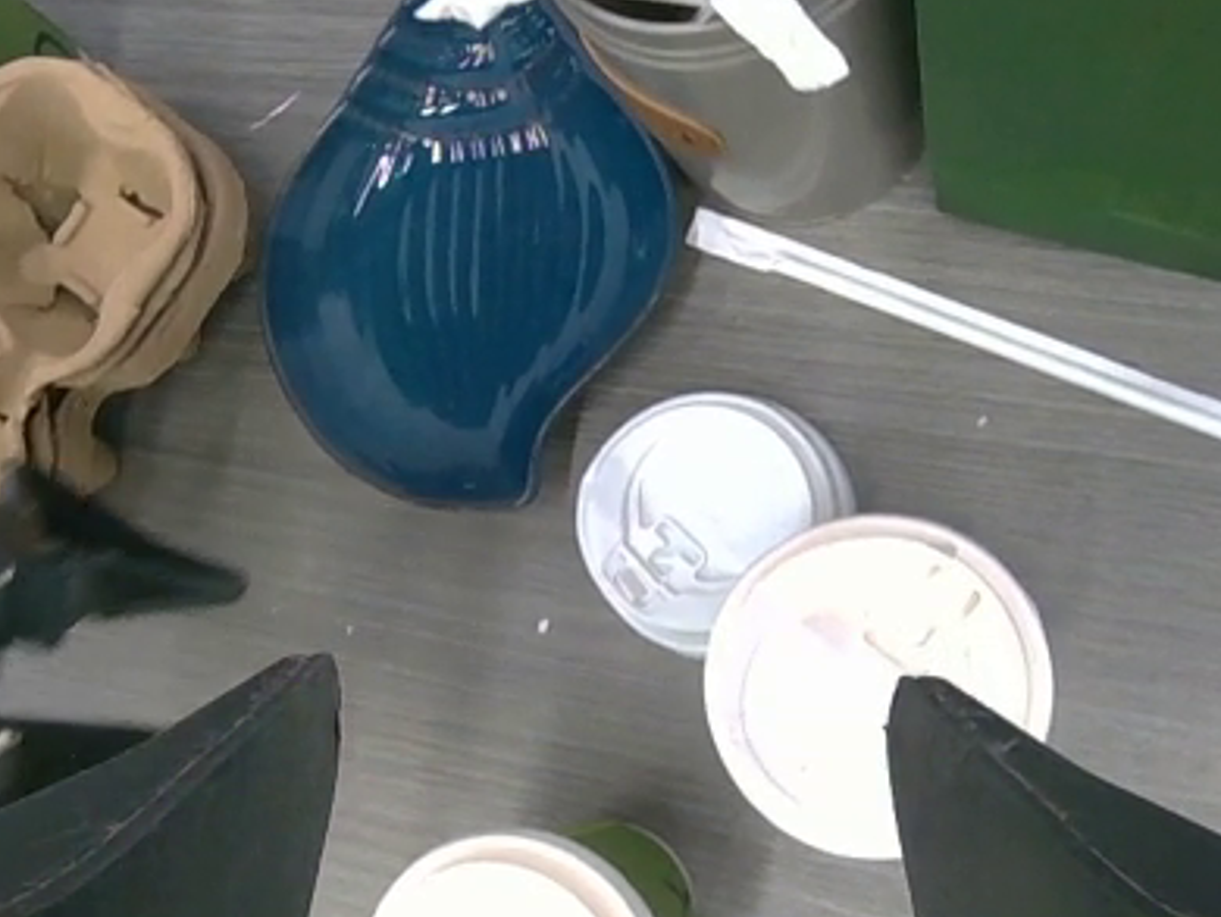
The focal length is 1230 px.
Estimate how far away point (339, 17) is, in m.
0.494
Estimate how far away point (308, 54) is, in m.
0.497
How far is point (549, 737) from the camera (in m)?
0.456
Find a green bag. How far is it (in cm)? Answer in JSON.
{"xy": [1194, 10], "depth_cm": 24.7}
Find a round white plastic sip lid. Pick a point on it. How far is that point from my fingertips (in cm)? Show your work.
Where the fingertips would meet: pixel (607, 703), depth ~ 14.9 cm
Round white plastic sip lid: pixel (871, 602), depth ~ 31.2 cm
Forward = object depth - fingertip depth = 31.2 - 14.9 = 16.3 cm
Right of the fingertips ~ 6.4 cm
Down from the fingertips ~ -0.6 cm
Total distance = sqrt(forward**2 + right**2 + down**2) = sqrt(16.3**2 + 6.4**2 + (-0.6)**2) = 17.5 cm
